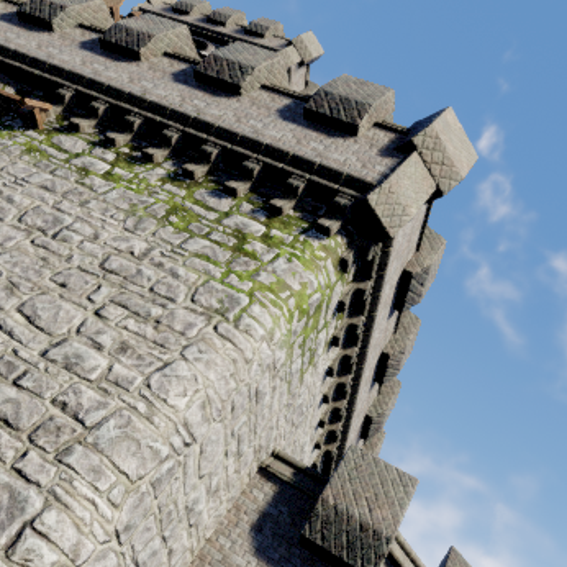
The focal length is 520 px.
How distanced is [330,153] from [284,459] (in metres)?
6.03

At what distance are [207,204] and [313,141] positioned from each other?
2688 millimetres

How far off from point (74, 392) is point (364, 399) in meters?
9.91

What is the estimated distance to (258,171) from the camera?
1017 cm

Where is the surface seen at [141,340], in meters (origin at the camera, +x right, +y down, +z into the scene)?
(-1.87, 0.75, 7.28)

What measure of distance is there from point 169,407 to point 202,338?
1.08 meters

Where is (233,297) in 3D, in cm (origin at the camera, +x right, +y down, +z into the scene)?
(-72, 19, 795)

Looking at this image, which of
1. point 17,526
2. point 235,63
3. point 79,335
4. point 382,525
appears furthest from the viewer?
point 235,63

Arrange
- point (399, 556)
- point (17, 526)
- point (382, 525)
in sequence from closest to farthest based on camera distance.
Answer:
1. point (17, 526)
2. point (382, 525)
3. point (399, 556)

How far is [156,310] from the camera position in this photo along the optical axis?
7.69 metres

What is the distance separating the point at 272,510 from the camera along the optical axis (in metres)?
9.29

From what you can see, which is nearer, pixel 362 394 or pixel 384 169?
pixel 384 169

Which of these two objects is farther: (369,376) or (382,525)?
(369,376)

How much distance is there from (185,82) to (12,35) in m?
5.10

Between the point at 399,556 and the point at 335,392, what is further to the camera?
the point at 335,392

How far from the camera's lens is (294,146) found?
415 inches

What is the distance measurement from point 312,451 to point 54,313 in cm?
801

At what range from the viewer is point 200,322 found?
7561mm

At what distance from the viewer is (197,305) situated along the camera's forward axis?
7797 millimetres

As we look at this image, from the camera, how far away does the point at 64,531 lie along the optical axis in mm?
5562

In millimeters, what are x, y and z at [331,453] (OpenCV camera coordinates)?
(1367, 4606, 14316)

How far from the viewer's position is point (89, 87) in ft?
39.9

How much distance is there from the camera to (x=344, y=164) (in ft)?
33.2
